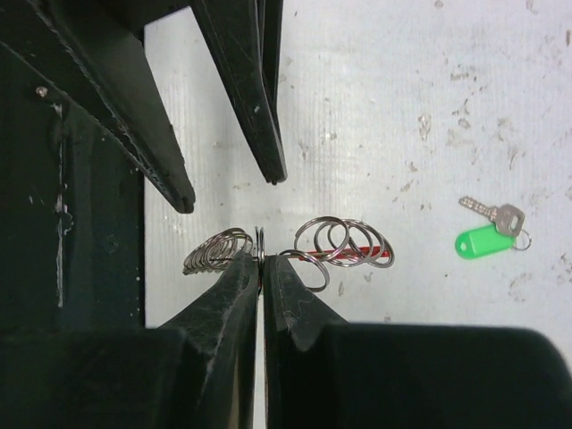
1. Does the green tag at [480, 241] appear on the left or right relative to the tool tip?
The green tag at [480, 241]? right.
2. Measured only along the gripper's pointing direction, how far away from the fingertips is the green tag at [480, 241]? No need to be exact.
The green tag at [480, 241]: 0.10 meters.
